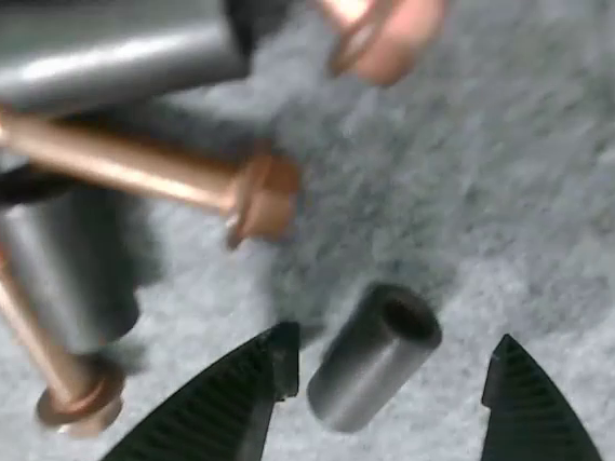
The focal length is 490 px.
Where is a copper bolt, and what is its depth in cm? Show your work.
Location: (252, 193)
Opposite edges: (28, 157), (295, 207)
Span in the image = √((295 - 28)² + (207 - 157)²) = 272 px
Actual span ≈ 4.4 cm
Depth = focal length × actual span / span in the image = 490 × 4.4 / 272 = 7.9 cm
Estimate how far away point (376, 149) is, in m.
0.090
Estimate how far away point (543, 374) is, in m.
0.100
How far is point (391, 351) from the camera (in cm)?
9.9
